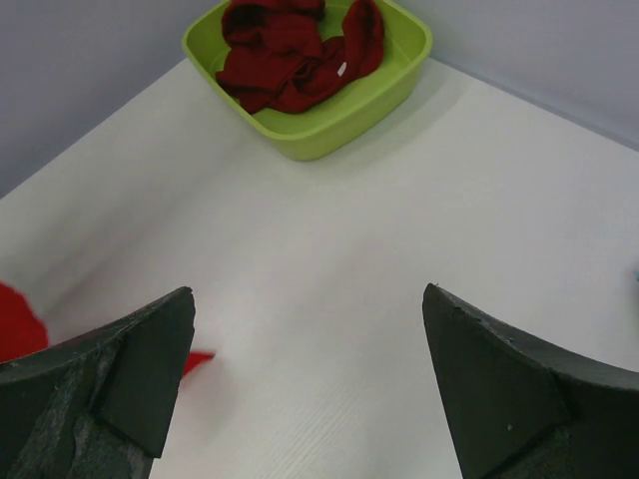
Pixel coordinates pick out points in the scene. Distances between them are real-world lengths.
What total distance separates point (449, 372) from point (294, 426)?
1.072ft

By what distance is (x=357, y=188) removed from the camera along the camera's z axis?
0.52 metres

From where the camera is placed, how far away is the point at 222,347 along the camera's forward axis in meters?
0.46

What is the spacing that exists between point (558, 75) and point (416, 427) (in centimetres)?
46.5

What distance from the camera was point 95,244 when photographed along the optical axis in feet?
1.86

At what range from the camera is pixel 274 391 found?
16.65 inches

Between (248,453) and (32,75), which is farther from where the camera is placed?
(32,75)

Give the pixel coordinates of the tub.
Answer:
(329, 114)

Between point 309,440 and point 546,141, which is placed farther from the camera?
point 546,141

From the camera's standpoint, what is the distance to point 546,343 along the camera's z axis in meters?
0.09

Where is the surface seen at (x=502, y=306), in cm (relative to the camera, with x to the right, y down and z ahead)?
(19.6, 6.9, 41.7)

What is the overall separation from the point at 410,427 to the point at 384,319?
0.364ft

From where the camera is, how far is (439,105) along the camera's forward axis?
0.56 meters

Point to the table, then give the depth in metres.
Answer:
(311, 330), 0.445 metres

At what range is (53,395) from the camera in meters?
0.07

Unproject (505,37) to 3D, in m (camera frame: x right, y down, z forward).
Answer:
(0.247, -0.272, 0.512)

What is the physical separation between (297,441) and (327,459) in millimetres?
36

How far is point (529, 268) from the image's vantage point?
429mm

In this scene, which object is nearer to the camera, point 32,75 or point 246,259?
point 246,259
